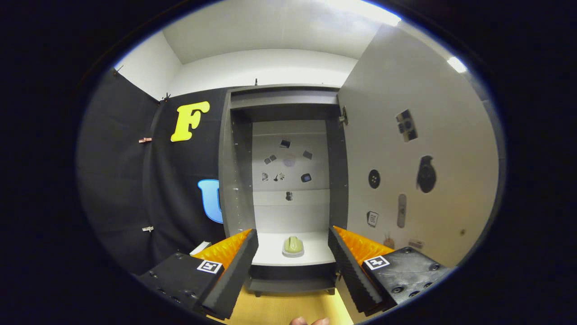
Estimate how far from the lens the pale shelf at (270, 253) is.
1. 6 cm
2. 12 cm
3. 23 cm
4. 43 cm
4
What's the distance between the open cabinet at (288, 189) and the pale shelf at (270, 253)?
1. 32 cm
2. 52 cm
1
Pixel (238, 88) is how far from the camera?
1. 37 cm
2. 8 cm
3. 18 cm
1
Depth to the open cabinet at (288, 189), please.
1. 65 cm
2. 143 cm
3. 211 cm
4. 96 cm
1
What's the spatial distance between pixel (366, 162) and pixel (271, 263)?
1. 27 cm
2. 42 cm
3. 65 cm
2
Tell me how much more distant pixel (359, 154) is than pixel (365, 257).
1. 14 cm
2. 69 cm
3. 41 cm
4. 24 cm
4
